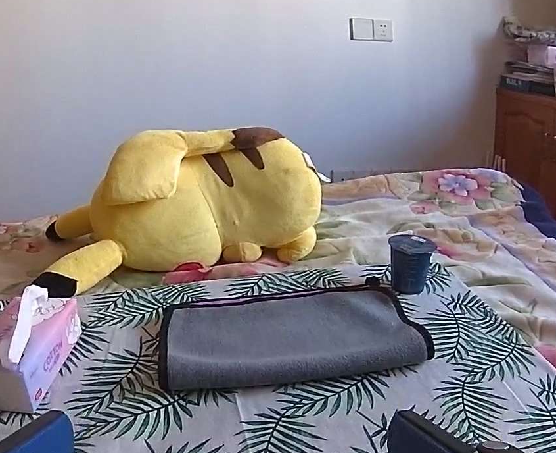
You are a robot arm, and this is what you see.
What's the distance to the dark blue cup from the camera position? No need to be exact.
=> 631 mm
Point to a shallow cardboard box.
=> Not in view
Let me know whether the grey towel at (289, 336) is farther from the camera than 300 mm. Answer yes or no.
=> Yes
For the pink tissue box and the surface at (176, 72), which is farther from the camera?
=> The surface at (176, 72)
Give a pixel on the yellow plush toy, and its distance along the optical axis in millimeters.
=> (210, 201), 765 mm
